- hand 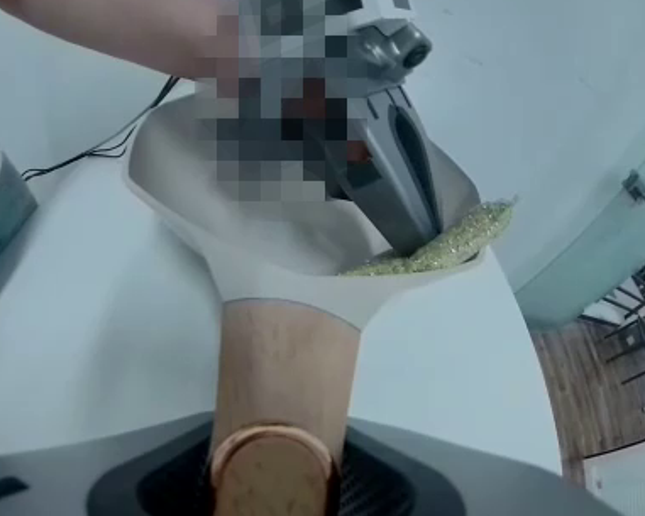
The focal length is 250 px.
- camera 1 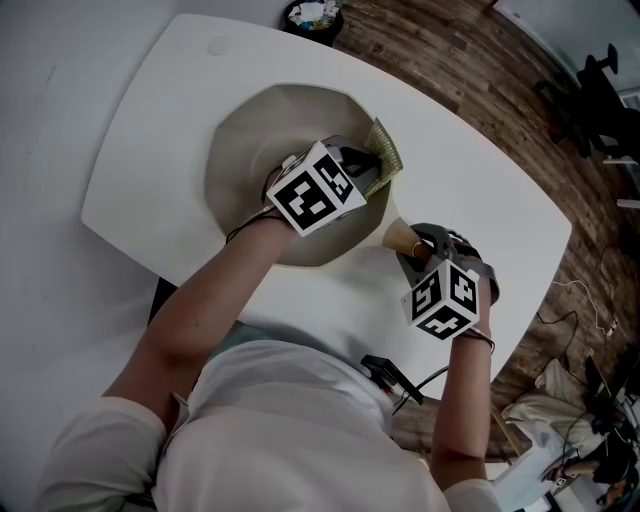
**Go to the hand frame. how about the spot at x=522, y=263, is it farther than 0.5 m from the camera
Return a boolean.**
True

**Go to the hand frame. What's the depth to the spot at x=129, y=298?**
0.159 m

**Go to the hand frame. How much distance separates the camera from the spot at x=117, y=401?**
0.111 m

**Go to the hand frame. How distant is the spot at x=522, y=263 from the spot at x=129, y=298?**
1.464 m

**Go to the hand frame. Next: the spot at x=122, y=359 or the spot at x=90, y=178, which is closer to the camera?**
The spot at x=122, y=359

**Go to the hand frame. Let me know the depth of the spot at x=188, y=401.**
0.124 m

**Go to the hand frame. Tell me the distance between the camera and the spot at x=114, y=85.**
0.527 m

